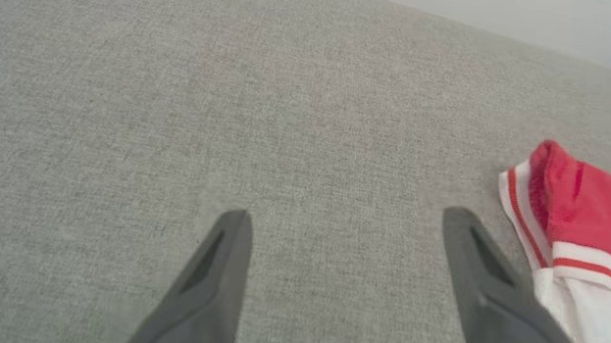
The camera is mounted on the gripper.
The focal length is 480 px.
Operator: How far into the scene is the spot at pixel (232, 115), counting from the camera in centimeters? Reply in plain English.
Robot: The depth is 23.8 cm.
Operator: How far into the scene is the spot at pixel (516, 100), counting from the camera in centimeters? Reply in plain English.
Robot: The depth is 28.4 cm.
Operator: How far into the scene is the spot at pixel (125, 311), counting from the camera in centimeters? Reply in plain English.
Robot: The depth is 17.0 cm.
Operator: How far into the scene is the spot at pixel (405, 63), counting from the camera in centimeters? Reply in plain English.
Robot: The depth is 29.4 cm.
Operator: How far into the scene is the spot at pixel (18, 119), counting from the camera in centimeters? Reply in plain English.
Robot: The depth is 21.5 cm.
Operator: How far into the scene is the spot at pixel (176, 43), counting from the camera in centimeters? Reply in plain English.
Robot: The depth is 27.2 cm.
